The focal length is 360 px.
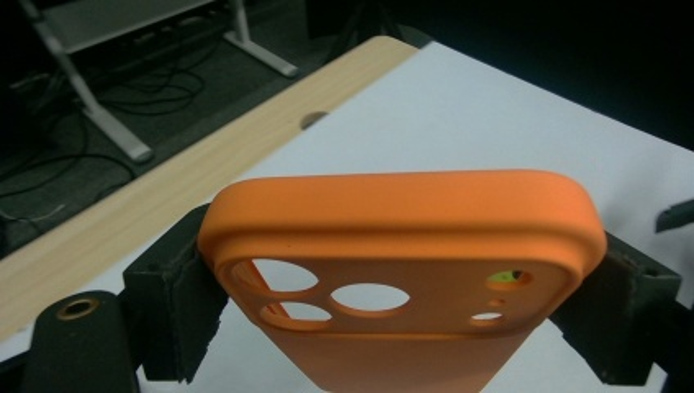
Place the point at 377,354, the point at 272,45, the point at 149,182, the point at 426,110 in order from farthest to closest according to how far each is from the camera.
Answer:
the point at 272,45 > the point at 426,110 > the point at 149,182 > the point at 377,354

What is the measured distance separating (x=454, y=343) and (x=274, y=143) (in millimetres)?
387

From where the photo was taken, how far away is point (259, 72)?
1677mm

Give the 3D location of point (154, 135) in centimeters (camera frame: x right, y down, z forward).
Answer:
(-76.3, -24.5, 140.3)

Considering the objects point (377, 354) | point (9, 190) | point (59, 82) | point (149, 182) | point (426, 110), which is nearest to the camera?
point (377, 354)

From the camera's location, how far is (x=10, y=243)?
3.621 ft

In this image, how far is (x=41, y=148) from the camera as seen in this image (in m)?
1.34

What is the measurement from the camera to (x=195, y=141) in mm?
1391

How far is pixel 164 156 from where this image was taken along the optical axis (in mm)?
1338

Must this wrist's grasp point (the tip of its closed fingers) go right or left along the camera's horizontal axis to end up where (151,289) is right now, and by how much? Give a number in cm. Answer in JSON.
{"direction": "left", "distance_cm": 4.6}

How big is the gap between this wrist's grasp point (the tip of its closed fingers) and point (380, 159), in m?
0.29

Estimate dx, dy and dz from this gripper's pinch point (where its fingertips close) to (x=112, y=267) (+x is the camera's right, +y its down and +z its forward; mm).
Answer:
(-218, 55, 199)

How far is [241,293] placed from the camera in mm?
79

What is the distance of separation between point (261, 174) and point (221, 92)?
4.469 feet

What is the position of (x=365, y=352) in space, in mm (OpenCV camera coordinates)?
(5, 44, 101)

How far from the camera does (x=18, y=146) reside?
4.143 ft

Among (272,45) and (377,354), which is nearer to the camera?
(377,354)

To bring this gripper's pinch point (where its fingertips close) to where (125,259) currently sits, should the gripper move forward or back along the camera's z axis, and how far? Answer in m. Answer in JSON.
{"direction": "forward", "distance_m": 0.203}

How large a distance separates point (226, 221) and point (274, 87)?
1.66 metres

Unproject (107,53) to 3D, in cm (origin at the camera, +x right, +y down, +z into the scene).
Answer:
(-116.8, -69.9, 171.5)

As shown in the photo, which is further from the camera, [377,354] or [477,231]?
[377,354]

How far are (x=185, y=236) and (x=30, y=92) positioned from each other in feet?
6.58

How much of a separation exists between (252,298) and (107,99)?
1.82m

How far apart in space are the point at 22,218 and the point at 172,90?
0.74m

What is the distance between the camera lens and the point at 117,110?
1480 millimetres

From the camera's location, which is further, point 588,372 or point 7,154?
point 7,154

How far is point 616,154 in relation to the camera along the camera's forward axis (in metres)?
0.41
